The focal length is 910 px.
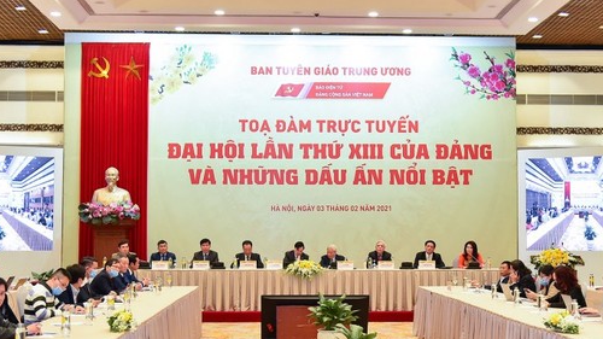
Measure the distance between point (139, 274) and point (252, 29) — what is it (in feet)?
14.5

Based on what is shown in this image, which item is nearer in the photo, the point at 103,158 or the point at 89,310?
the point at 89,310

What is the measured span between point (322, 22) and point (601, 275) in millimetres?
6261

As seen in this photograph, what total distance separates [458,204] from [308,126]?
2.78m

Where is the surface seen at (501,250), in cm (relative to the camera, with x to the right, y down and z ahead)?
(327, 132, 1484)

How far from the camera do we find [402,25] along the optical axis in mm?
14219

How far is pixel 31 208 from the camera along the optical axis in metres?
14.8

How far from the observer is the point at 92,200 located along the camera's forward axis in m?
14.5

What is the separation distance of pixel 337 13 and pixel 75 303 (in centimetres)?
683

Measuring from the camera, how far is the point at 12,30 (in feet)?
50.4

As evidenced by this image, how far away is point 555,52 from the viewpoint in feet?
54.3

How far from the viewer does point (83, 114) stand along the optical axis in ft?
48.4

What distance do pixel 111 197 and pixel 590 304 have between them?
8179mm

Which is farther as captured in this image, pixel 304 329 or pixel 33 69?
pixel 33 69

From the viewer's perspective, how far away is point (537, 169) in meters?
15.1

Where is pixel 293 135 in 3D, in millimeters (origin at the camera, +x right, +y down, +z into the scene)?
(-128, -551, 14899)

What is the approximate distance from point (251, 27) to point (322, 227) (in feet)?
11.1

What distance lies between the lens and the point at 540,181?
15.1 m

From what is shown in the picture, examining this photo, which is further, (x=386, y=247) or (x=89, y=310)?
(x=386, y=247)

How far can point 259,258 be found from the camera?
13921 mm

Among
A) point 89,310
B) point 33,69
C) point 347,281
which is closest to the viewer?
point 89,310

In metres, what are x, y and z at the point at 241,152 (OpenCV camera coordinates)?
(-0.97, -0.27, 14.84)

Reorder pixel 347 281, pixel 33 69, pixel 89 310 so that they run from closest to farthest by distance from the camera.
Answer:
pixel 89 310 → pixel 347 281 → pixel 33 69
